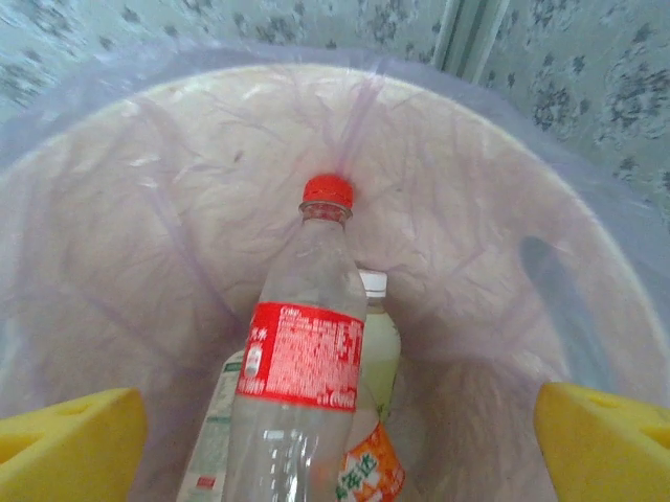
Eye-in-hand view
Operator: Before approaching the bin at column 154, row 175, how far must I move horizontally and vertically to be lined up in centimetres? Answer in JSON. Count left and up as positive.
Robot: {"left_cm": 9.8, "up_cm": 1.6}
Operator: Forward distance along the gripper's pointing direction, fingertips to the white-capped bottle at column 380, row 358 in centimetres? Answer in JSON.
Robot: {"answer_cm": 16.7}
Operator: What direction, left or right, puts the gripper in line with the red-capped bottle at column 294, row 405? Answer in JSON.
Robot: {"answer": "left"}
Operator: Do we move right or left to line up with the white-capped bottle at column 380, row 358? Answer in JSON.
Robot: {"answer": "right"}
